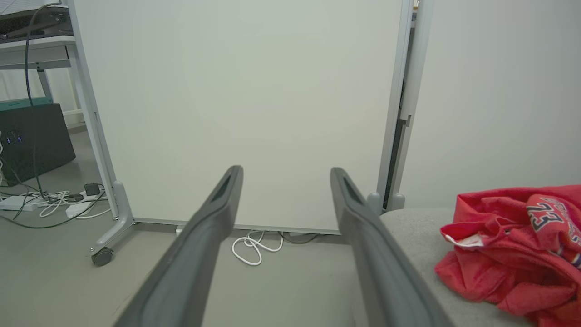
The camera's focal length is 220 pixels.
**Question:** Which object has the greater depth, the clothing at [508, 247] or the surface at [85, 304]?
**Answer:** The surface at [85, 304].

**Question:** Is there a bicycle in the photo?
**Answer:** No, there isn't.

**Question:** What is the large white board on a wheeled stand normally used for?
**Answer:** It is normally used for writing or drawing on with markers.

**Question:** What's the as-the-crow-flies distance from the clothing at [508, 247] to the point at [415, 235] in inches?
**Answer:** 6.4 inches.

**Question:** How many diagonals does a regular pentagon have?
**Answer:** Five diagonals.

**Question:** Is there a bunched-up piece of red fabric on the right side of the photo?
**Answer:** Yes, a bunched-up piece of red fabric is on the right.

